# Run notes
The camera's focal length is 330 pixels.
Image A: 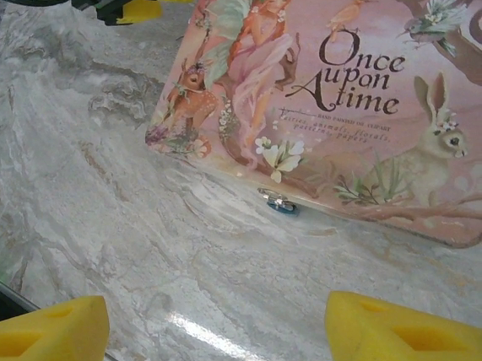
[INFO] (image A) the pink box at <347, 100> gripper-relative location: right by 4in, up by 1in and forward by 6in
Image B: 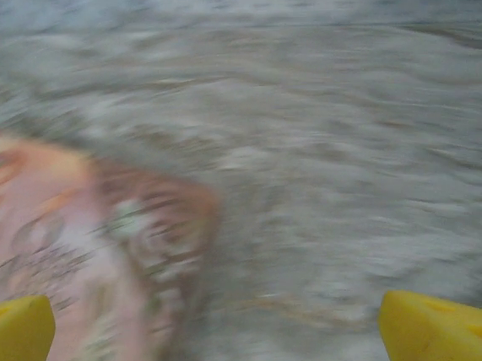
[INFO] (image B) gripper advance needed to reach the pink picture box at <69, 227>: 5in
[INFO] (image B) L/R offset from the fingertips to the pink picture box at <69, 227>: left by 4in
